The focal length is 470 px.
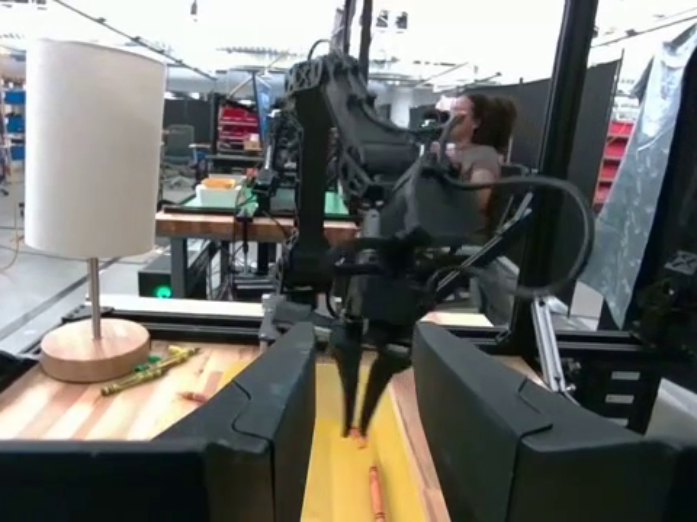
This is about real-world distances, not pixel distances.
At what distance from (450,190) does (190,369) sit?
460 mm

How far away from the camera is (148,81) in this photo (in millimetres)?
539

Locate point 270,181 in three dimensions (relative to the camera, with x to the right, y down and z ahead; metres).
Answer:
(-0.316, -0.319, 1.885)

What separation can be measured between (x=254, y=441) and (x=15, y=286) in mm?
4036

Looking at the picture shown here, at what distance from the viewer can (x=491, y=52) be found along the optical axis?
4840 mm

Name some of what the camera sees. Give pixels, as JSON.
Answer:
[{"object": "person", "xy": [485, 138]}]

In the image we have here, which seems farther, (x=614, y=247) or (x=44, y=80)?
(x=614, y=247)

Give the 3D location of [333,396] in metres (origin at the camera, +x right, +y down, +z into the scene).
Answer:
(-0.020, 0.170, 0.586)

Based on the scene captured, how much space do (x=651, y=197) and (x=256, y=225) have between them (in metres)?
1.956

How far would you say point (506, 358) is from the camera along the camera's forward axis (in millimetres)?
766

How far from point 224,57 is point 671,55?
13.730ft

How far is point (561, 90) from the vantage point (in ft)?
2.236

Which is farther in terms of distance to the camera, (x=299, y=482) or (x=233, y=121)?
(x=233, y=121)

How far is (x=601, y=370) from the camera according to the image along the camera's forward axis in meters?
0.786

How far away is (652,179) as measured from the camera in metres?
2.386

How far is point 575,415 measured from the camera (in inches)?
2.56

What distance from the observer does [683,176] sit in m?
2.263

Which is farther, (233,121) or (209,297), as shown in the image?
(233,121)
